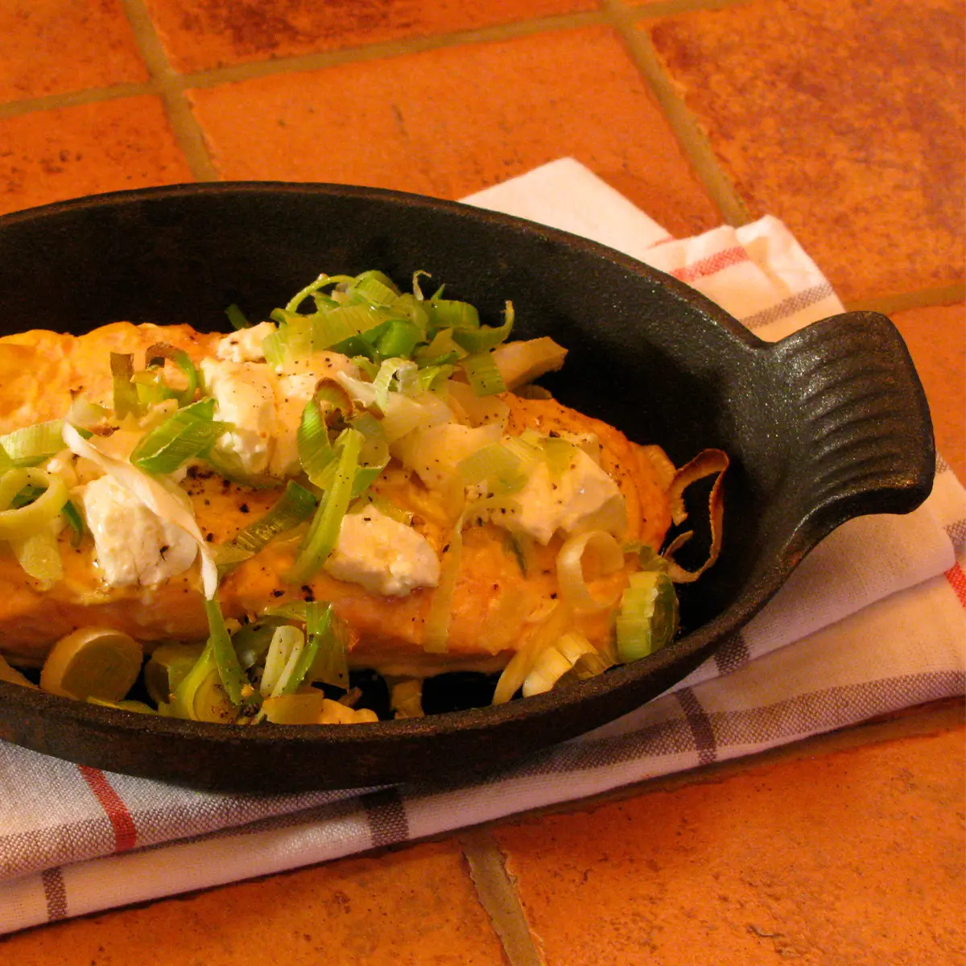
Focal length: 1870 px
Of the white part of leek at (150,498) and the crispy onion piece at (680,513), the camera is farther from the crispy onion piece.
As the crow flies, the white part of leek at (150,498) to the leek round slice at (92,665) is 5 cm.
The straight-line distance between the crumbled white cheese at (565,501) and the crispy onion piece at (680,513) is 7 cm.
The crumbled white cheese at (565,501) appears at a camera distance of 53 cm.
Looking through the camera, the point at (435,227) is about 60 cm away.
Looking through the camera, the point at (382,170) is about 75 cm away.
